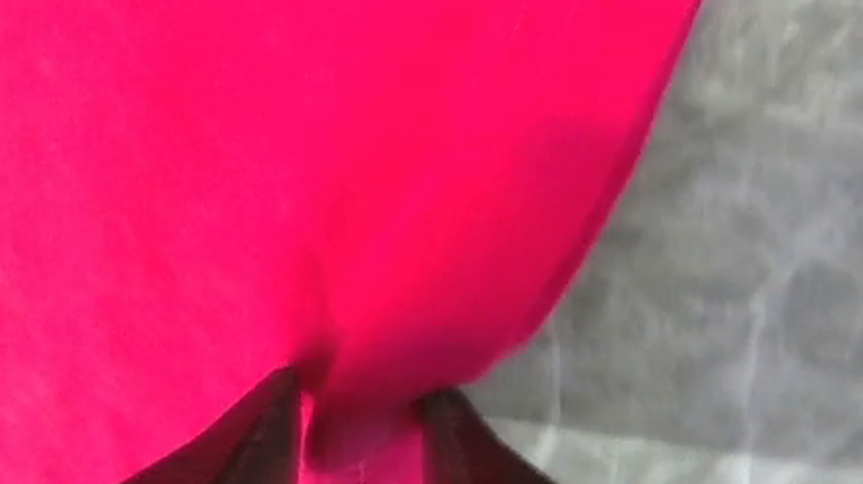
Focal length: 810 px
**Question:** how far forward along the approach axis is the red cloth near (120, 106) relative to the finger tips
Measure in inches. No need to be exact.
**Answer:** 1 inch

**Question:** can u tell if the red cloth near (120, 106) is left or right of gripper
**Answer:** left

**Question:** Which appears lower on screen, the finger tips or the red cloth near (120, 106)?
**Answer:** the finger tips

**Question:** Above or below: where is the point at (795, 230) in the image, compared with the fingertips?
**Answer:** above

